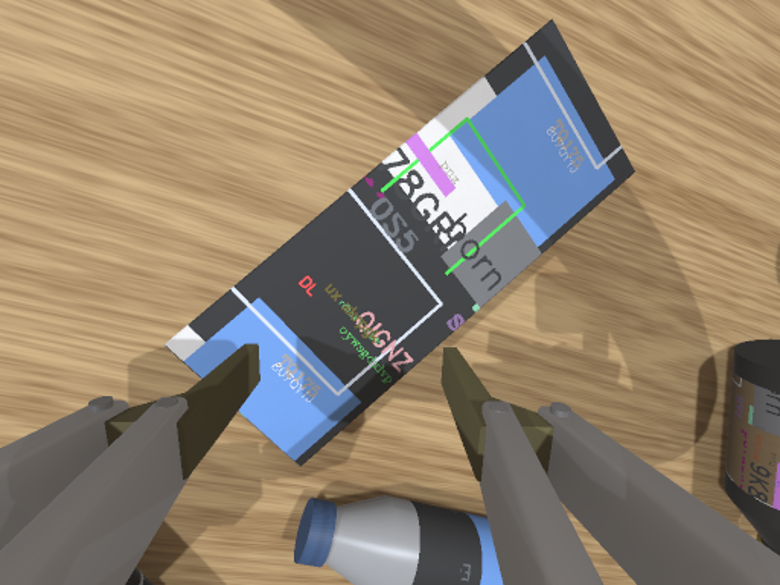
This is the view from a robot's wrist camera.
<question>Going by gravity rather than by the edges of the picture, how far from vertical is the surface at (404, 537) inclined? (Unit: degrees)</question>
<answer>About 38°.</answer>
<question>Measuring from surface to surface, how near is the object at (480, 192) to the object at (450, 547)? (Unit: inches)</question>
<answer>About 1.4 in.</answer>
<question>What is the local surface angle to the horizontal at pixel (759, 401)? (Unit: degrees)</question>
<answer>About 86°.</answer>
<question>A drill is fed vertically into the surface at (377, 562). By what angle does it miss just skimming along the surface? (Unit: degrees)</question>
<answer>About 63°.</answer>
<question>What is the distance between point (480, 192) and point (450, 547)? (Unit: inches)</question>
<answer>About 7.4 in.</answer>
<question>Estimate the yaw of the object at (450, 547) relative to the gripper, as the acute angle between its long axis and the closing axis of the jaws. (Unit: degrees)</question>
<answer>About 21°.</answer>
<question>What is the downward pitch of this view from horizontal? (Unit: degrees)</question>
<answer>About 75°.</answer>
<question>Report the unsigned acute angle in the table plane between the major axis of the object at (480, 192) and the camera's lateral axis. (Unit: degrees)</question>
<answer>About 40°.</answer>
